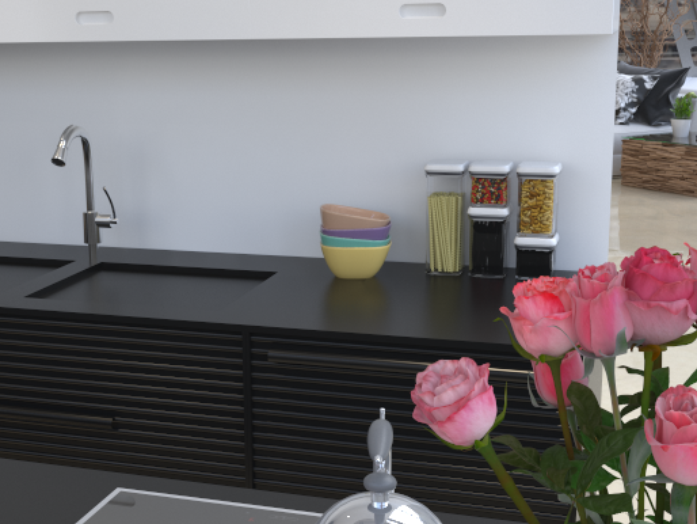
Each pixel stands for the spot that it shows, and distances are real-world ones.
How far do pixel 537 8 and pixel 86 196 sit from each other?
145 cm

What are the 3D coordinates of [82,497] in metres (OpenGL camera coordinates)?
(-0.42, -0.37, -1.87)

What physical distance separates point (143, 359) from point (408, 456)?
2.33 feet

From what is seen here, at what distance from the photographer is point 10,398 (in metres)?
3.13

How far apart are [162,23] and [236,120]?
18.2 inches

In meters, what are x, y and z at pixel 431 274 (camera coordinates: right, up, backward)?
(0.23, -0.04, -3.44)

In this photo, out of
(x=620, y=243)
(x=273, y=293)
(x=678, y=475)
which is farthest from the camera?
(x=620, y=243)

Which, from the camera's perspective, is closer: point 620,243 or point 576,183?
point 576,183

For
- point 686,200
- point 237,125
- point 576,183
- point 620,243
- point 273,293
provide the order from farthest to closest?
point 686,200 > point 620,243 > point 237,125 > point 576,183 > point 273,293

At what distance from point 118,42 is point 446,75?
1033 millimetres

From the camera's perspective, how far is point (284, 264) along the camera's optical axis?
359 centimetres

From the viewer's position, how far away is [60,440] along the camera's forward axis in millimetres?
3126

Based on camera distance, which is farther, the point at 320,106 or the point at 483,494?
the point at 320,106

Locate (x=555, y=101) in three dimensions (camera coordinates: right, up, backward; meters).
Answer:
(0.57, 0.44, -3.41)

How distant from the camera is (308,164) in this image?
11.9 ft

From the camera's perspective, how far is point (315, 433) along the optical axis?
2926 mm

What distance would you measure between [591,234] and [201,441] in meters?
1.26

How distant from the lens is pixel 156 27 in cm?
331

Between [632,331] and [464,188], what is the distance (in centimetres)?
260

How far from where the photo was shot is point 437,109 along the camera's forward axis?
350 centimetres

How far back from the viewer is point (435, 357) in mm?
2808

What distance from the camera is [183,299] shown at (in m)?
3.23

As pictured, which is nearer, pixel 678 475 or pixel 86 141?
pixel 678 475
